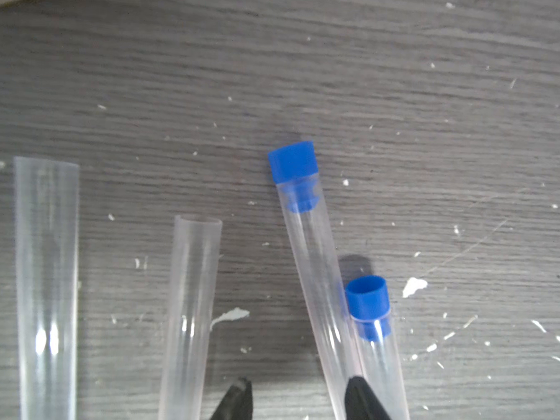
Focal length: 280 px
how far away is the stubby bright blue plastic stopper at (366, 291) from the camera in this shot
A: 1.9 in
B: 4.0 in
C: 8.2 in
B
Width across the stubby bright blue plastic stopper at (366, 291), please.
A: 1.8 in
B: 3.3 in
C: 1.0 in
D: 0.6 in
D
Depth to the tube at (196, 239), please.
A: 4.0 in
B: 7.0 in
C: 20.7 in
D: 12.0 in
A
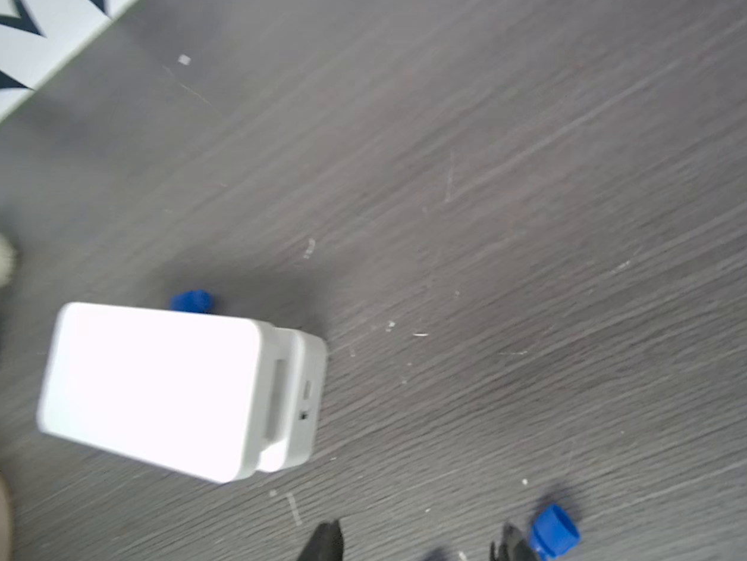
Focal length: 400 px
how far away is the white box from the camera in this shot
A: 5.2 in
B: 10.2 in
C: 14.3 in
D: 7.3 in
D
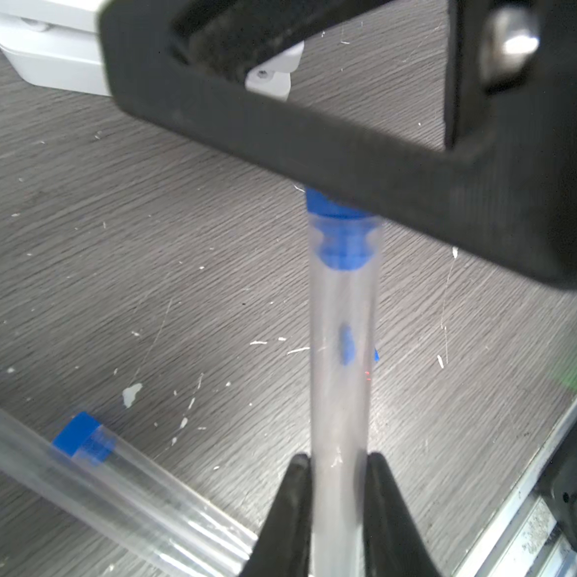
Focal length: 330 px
how far away is the blue stopper at (77, 440) from the camera in this shot
A: 2.7 in
B: 5.8 in
B
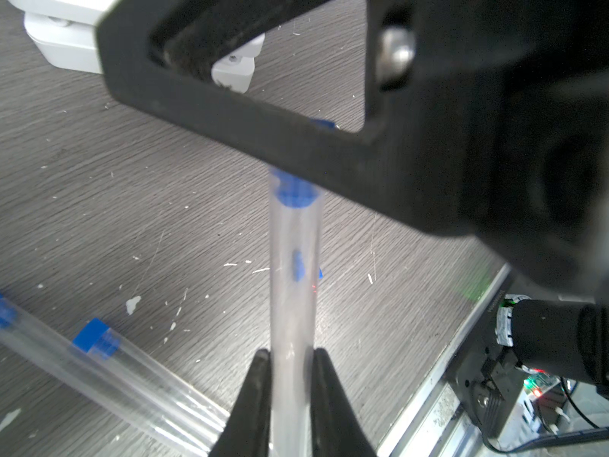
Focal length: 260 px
how far away is the blue stopper at (95, 338) from the camera in this shot
A: 5.7 in
B: 10.3 in
C: 18.5 in
A
